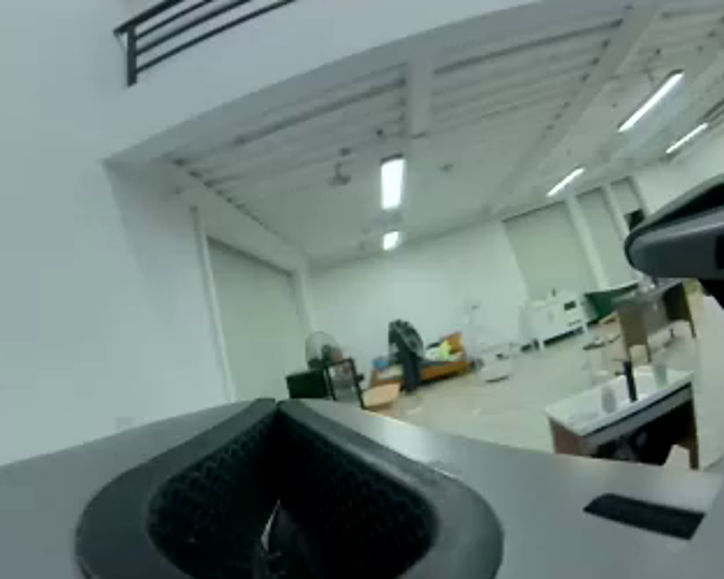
Tell me if the point at (142, 299) is farther away than the point at (368, 267). Answer: No
Taking 5 m as the threshold, is the point at (563, 54) beyond it from the camera? Answer: No
Could you tell me how far apart the point at (563, 54) and the point at (341, 309) really are? Reply in plain English. Answer: Somewhere around 5.48 m.
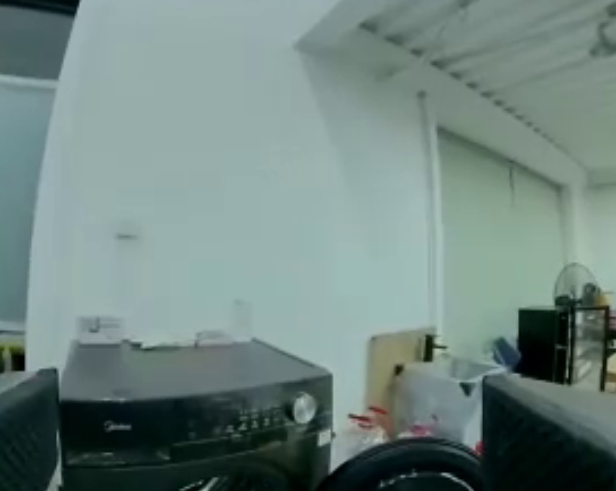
Tell me if the point at (352, 143) is farther away than the point at (130, 1). Answer: Yes
Taking 4 m as the threshold, is the point at (229, 136) beyond it from the camera? Answer: No
Could you tell me how far apart the point at (352, 143) and the point at (300, 125) really are? Reply in plain English. Answer: Somewhere around 0.38 m.
